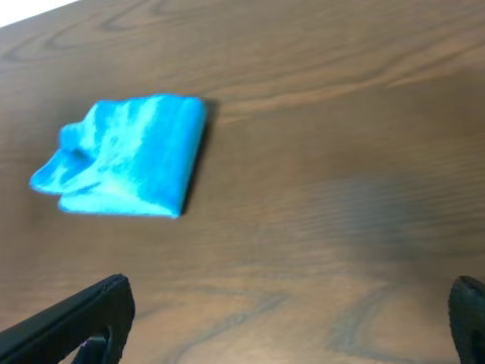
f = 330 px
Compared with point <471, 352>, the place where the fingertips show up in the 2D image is higher.
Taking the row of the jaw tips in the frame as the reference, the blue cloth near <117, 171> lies above it.
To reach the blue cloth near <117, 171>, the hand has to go left.
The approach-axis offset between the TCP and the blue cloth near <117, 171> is 0.19 m.
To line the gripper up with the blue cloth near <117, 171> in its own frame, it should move 0.15 m left and 0.04 m down.
